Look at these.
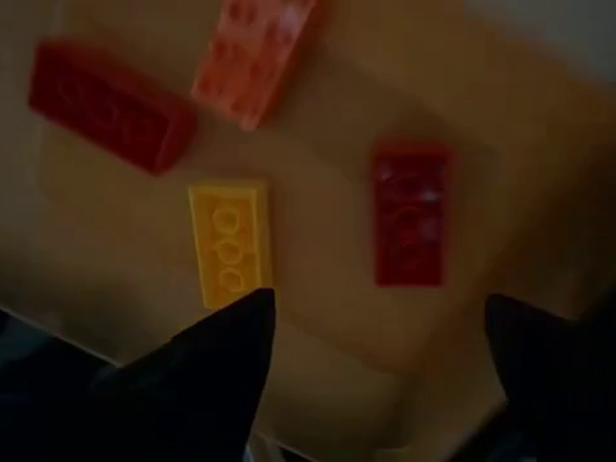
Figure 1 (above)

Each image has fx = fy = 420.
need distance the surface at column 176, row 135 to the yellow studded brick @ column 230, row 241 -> ~5.4 centimetres.
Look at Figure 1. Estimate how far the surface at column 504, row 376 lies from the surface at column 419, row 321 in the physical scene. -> ~13.3 centimetres.
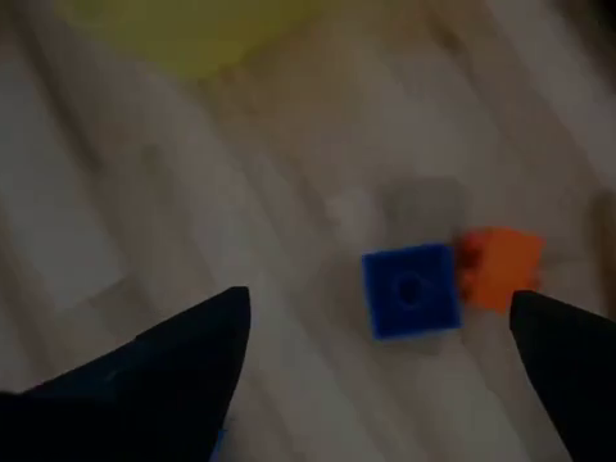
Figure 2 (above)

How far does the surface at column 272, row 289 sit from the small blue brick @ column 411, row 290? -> ~7.0 centimetres.
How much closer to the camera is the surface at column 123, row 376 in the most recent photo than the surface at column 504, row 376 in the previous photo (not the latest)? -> 2.9 centimetres.
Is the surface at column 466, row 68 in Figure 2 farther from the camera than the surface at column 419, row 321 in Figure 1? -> No.
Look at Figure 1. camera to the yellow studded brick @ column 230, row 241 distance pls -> ~20.4 centimetres.
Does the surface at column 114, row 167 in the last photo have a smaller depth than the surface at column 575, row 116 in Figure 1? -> No.
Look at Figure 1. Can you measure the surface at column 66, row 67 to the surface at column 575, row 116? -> ~22.1 centimetres.
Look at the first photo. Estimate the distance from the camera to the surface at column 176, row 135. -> ~19.6 centimetres.
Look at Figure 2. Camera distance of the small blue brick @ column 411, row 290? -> ~15.2 centimetres.
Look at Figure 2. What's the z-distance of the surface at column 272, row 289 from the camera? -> ~19.6 centimetres.
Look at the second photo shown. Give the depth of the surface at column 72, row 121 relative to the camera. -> ~21.7 centimetres.
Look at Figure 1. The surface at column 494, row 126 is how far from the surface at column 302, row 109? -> ~8.8 centimetres.
